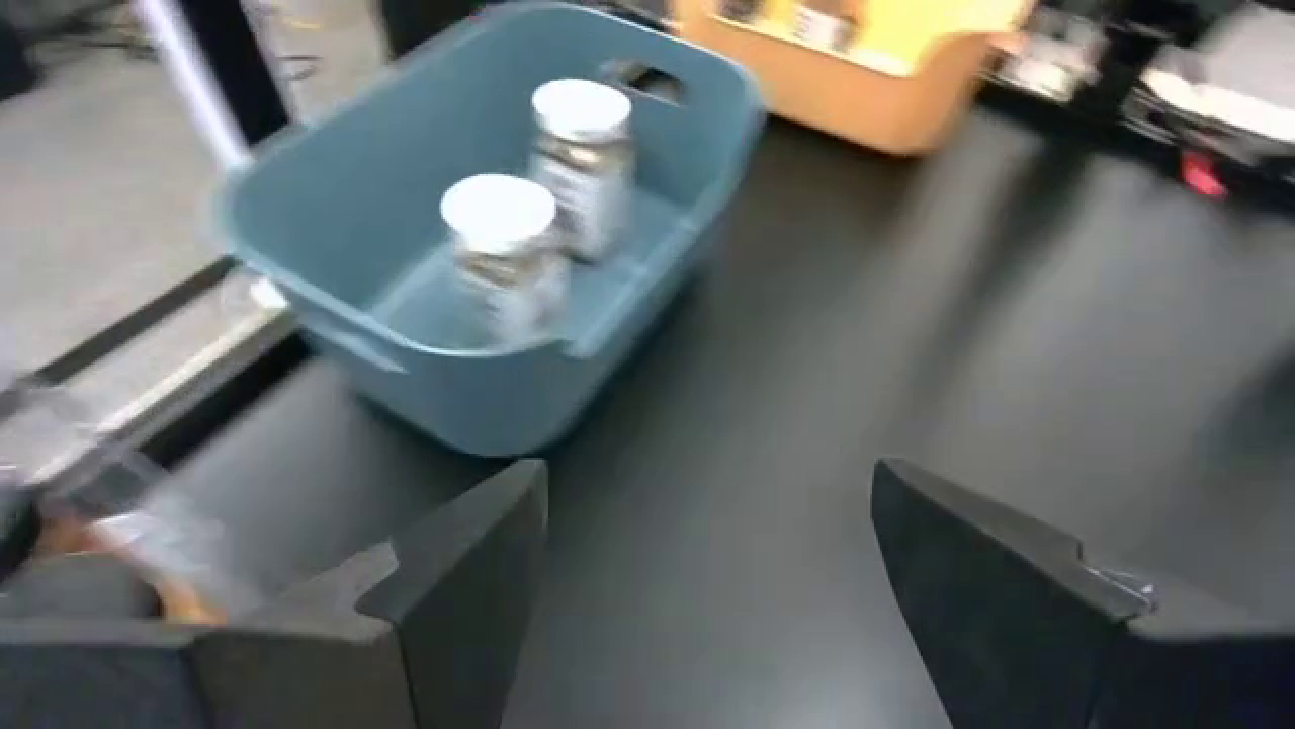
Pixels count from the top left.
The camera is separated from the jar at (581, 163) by 387 millimetres.
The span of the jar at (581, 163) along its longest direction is 111 millimetres.
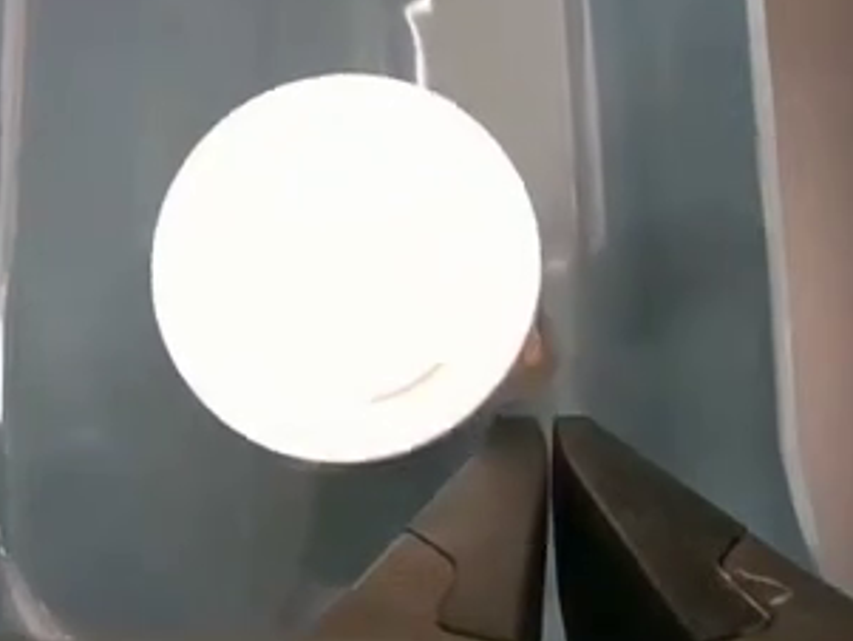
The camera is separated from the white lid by 104 millimetres.
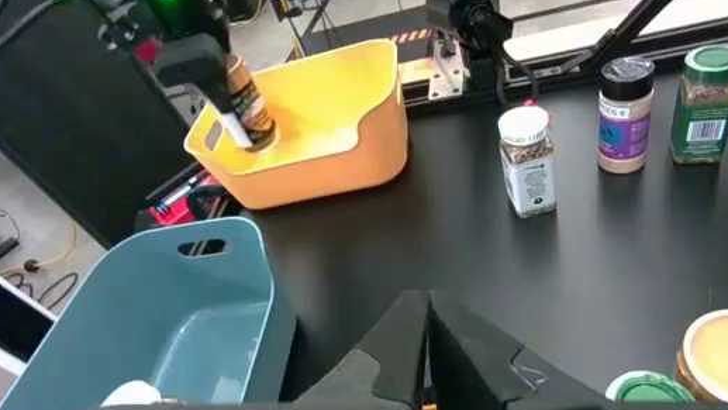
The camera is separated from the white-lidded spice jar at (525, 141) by 413 millimetres.
